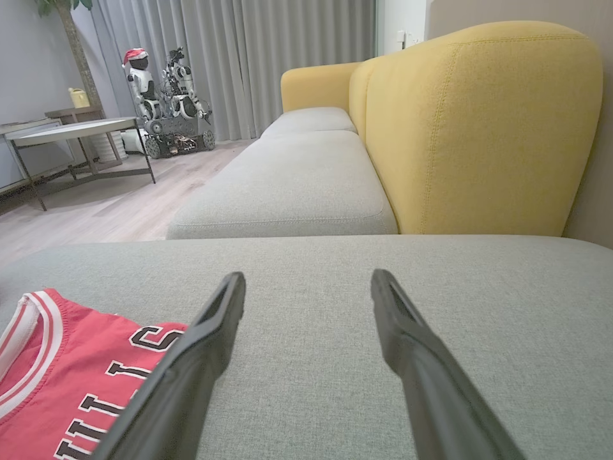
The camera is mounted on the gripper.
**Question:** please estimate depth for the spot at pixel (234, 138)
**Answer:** 3.96 m.

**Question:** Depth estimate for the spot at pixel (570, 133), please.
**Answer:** 0.55 m.

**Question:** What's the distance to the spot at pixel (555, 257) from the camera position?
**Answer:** 0.43 m.

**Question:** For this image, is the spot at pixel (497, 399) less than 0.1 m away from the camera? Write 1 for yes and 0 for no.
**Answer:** 0

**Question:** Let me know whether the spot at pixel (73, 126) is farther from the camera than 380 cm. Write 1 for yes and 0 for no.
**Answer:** 0

